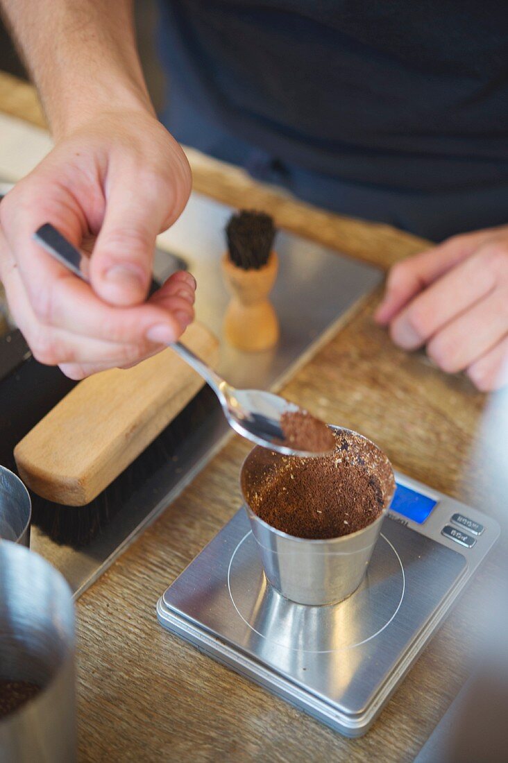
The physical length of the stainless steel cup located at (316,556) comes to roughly 0.07 metres.
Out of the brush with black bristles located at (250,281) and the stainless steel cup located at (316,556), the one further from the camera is the brush with black bristles.
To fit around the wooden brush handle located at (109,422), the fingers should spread 0.04 metres.
